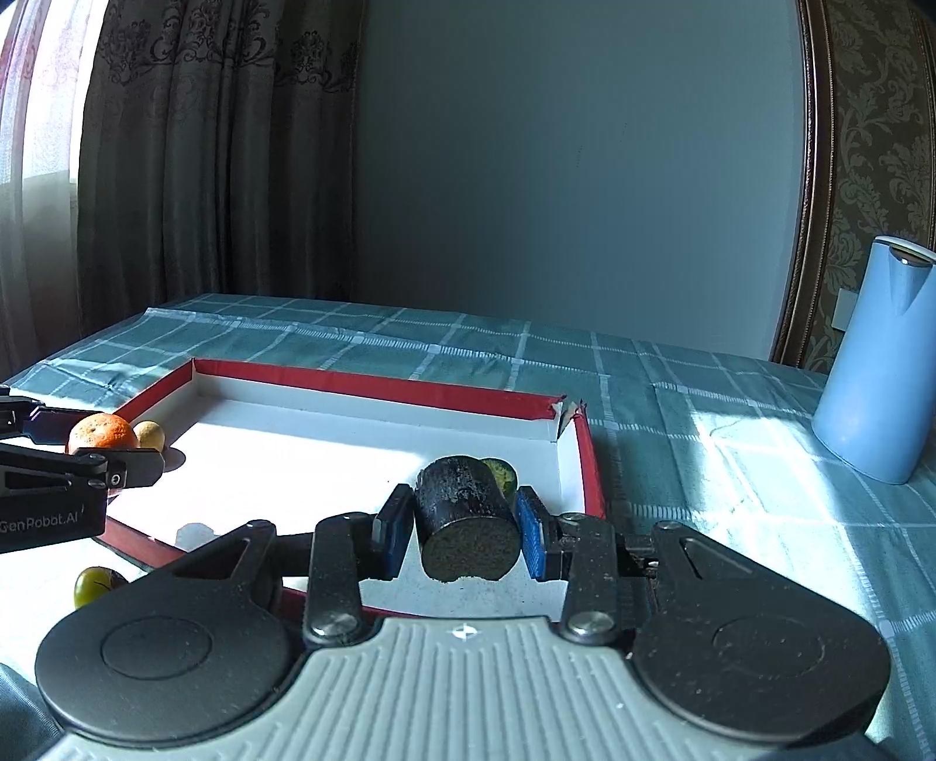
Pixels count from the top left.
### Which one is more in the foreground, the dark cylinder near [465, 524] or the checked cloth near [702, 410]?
dark cylinder

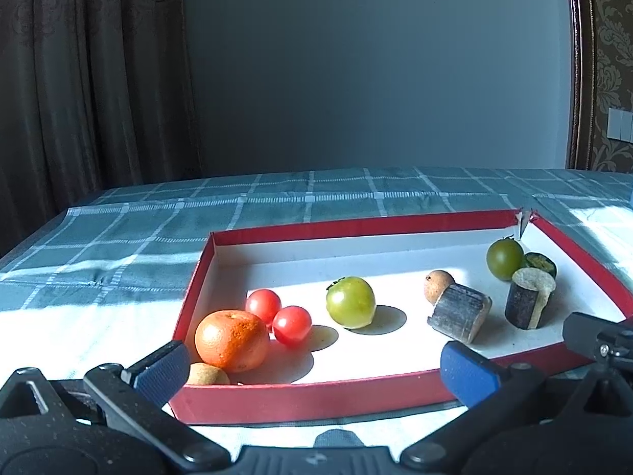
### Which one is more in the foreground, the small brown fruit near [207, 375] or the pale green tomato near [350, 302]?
small brown fruit

